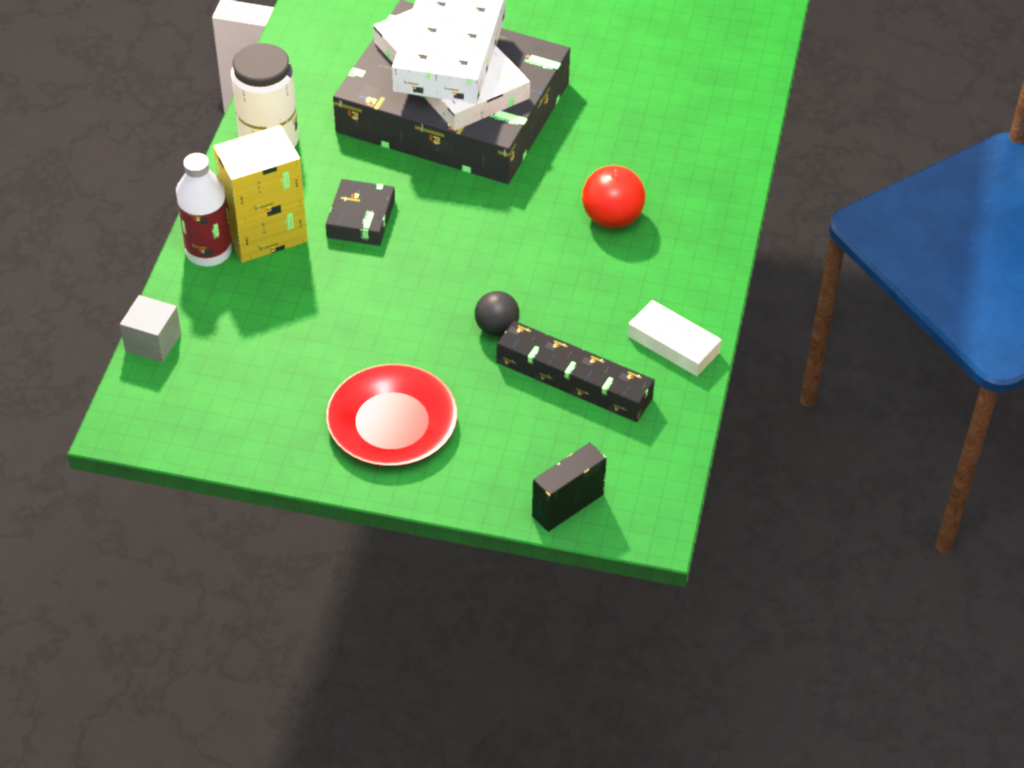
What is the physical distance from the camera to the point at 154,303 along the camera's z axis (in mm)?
2601

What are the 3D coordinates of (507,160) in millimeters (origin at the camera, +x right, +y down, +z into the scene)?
(-6, -296, 2781)

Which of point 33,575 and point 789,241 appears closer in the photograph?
point 33,575

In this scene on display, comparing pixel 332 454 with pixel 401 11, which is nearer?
pixel 332 454

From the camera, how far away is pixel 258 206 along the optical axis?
2.656m

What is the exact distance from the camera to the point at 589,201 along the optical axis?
2.724 meters

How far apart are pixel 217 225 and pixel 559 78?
21.22 inches

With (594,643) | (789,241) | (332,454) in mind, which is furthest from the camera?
(789,241)

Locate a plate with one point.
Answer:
(391, 414)

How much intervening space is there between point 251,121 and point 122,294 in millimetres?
1237

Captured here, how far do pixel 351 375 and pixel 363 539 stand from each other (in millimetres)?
1033

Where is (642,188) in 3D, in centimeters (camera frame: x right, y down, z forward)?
(17.0, -25.4, 273.3)

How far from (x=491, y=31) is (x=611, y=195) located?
0.289 m

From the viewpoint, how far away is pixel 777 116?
2.907 meters

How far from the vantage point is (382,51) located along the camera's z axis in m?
2.883

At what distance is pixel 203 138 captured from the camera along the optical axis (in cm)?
422.0

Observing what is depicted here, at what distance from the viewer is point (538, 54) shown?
2.883 meters

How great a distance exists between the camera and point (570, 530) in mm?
2450
